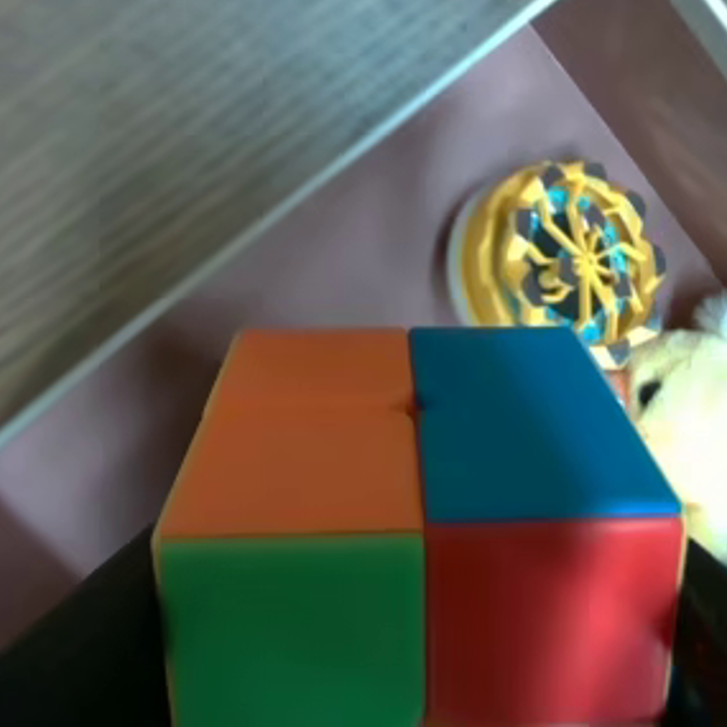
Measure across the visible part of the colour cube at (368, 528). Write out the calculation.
Physical size ~ 4.9 cm
Opposite edges: (156, 528), (682, 528)
Size in the image = 682 - 156 = 526 px
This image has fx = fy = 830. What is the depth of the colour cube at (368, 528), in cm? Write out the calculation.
Depth = focal length * physical size / size in the image = 830 * 4.9 / 526 = 7.7 cm
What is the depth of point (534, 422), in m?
0.095
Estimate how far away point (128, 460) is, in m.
0.223
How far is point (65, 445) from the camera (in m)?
0.220
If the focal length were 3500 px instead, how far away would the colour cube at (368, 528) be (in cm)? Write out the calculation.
Depth = focal length * physical size / size in the image = 3500 * 4.9 / 526 = 32.6 cm
